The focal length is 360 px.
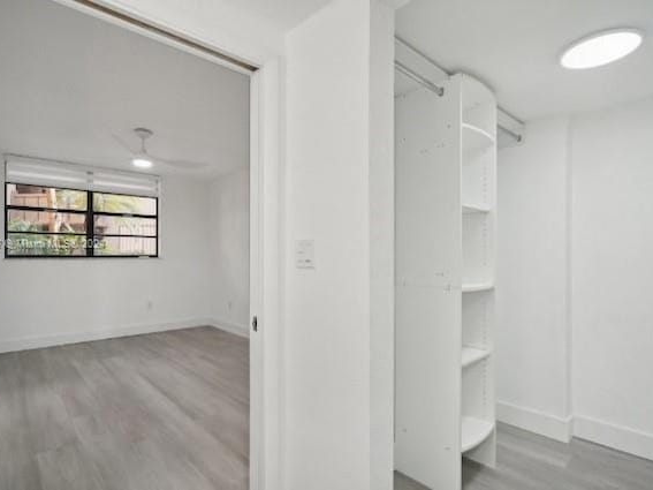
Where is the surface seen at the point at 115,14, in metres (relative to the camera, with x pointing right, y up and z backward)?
(-0.75, 0.82, -1.26)

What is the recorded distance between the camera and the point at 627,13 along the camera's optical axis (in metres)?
1.51

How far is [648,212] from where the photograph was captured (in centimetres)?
234

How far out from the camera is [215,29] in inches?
55.9

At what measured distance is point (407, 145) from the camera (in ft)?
6.95

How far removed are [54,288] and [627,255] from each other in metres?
5.90

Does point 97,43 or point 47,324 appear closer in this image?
point 97,43

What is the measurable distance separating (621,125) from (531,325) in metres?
1.48

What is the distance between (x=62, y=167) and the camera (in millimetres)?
4567

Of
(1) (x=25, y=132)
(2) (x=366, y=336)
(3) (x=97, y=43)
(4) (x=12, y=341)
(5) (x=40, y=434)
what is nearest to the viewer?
(2) (x=366, y=336)

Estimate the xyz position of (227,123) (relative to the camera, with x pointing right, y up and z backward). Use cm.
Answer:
(-96, 116, -343)

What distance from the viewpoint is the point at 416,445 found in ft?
6.65

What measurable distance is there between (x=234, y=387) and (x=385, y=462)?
2.35m

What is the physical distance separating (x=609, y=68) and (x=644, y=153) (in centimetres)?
73

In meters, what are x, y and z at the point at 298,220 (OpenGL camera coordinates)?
(-0.12, 0.11, -1.57)

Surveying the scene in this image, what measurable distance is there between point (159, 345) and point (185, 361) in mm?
888

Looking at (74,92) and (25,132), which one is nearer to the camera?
(74,92)

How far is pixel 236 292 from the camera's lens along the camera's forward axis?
5490 millimetres

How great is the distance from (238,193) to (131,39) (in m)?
3.44

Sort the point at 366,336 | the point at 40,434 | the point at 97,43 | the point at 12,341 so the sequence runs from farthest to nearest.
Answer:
1. the point at 12,341
2. the point at 40,434
3. the point at 97,43
4. the point at 366,336

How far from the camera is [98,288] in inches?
193

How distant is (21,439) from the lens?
236 cm

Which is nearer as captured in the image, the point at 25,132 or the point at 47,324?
the point at 25,132
